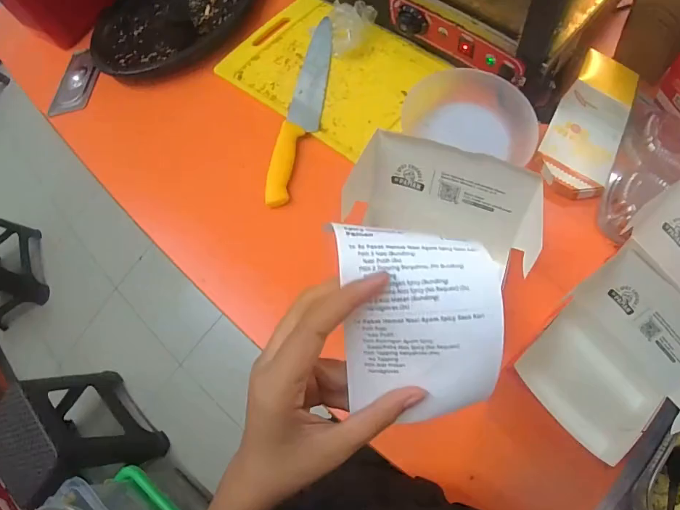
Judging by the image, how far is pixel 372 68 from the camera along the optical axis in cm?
66.2

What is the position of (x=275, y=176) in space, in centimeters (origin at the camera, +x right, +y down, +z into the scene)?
(-9.0, -11.0, 60.9)

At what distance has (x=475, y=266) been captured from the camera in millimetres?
214

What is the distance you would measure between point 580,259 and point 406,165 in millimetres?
549

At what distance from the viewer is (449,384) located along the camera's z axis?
215 millimetres

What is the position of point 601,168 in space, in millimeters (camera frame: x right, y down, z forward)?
(354, -126, 528)

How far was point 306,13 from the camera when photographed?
2.377 ft

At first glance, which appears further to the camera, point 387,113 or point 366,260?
point 387,113

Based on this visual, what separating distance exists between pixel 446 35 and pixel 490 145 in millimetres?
190

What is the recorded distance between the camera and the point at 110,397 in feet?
4.260

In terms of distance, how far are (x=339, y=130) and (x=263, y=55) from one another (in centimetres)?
21.7

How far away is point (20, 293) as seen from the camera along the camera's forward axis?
1520 mm

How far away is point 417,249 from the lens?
0.703 ft

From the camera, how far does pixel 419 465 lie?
1.600ft

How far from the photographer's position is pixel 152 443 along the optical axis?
4.109 ft

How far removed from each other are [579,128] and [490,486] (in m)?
0.507

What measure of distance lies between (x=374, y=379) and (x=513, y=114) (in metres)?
0.460

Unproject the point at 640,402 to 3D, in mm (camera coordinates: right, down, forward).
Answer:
(391, 186, 462)

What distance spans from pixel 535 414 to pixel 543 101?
1.429 feet
